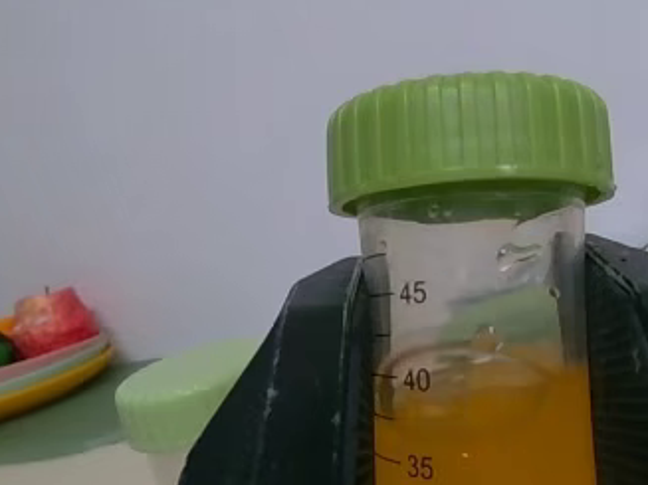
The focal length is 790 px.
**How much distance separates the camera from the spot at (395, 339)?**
around 92 millimeters

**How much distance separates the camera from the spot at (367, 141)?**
around 89 millimeters

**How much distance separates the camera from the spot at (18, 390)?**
around 663 millimeters

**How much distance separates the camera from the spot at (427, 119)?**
around 84 millimeters

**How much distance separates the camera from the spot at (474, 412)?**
around 88 millimeters

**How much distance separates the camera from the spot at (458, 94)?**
around 83 millimeters

